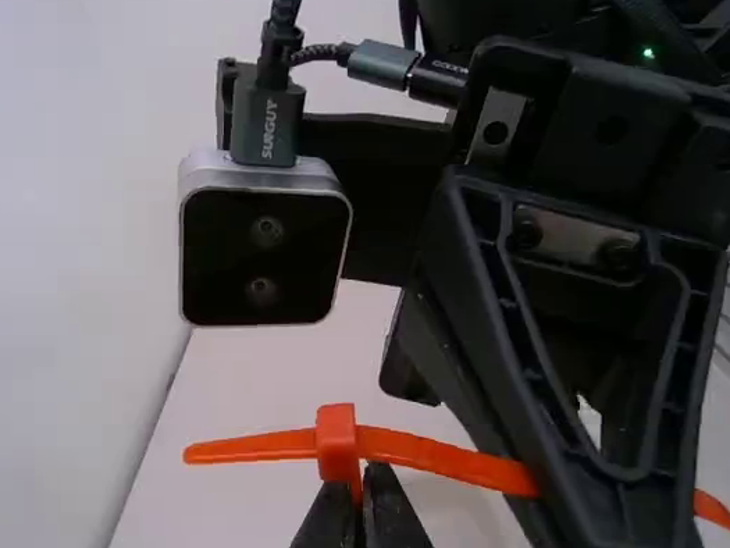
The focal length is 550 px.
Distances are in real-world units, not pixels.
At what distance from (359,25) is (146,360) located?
0.560 m

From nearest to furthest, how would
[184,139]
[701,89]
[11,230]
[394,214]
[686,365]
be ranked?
[686,365]
[701,89]
[394,214]
[11,230]
[184,139]

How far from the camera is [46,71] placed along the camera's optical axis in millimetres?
685

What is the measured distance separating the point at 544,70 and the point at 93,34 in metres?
0.829

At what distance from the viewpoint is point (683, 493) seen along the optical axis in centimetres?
8.0

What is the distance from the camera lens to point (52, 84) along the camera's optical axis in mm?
692

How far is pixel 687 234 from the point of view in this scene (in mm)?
124

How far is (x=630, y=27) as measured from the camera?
7.63 inches

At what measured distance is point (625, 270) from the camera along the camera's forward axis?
0.123 m

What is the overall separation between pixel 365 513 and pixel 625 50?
192mm

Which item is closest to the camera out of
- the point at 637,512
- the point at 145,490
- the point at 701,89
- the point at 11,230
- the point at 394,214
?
the point at 637,512

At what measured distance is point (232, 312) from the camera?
14.5cm

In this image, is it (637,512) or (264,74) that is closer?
(637,512)

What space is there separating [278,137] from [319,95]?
730mm

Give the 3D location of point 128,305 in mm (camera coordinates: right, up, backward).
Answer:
(-328, -44, -746)

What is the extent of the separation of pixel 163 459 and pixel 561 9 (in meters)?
0.641

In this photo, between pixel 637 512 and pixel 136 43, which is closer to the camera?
pixel 637 512

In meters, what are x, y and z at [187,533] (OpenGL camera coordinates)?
(-0.183, -0.266, -0.541)

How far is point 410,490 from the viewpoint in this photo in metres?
0.515

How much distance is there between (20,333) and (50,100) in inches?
12.62

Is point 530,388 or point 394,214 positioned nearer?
point 530,388

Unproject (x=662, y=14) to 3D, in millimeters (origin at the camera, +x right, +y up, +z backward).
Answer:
(103, 90, -192)

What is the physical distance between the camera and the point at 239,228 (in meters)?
0.133
